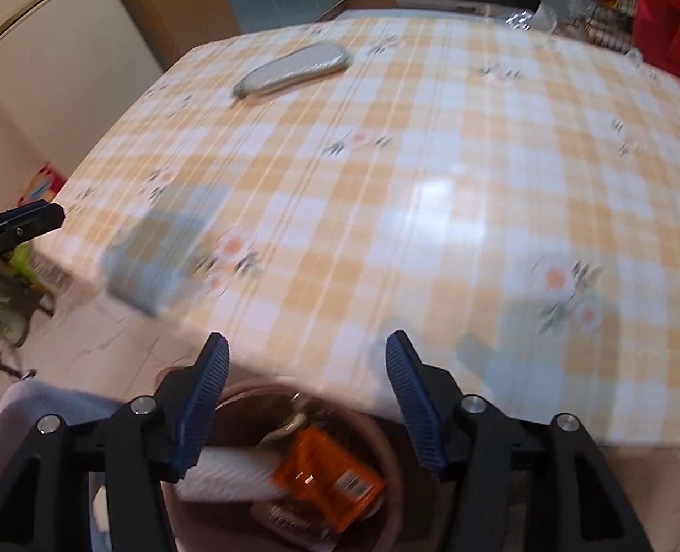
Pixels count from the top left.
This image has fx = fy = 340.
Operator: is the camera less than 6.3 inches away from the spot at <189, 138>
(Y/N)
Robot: N
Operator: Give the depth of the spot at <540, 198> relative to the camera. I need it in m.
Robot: About 0.250 meters.
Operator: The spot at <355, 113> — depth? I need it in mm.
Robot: The spot at <355, 113> sits about 348 millimeters away.
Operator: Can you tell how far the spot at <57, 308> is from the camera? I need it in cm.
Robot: Close to 99.5 centimeters.
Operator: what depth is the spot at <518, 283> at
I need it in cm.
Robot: Roughly 22.2 centimeters from the viewpoint.
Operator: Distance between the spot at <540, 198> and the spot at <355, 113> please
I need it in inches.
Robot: About 8.6 inches, straight-line.
